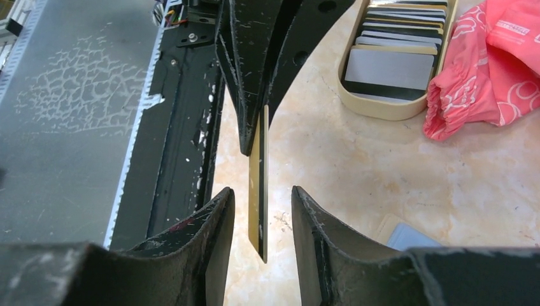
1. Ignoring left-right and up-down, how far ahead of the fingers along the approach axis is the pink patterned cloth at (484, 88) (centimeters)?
12.0 centimeters
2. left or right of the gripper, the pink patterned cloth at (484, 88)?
right
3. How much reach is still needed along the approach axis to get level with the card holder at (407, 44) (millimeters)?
205 millimeters
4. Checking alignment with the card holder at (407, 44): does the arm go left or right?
right
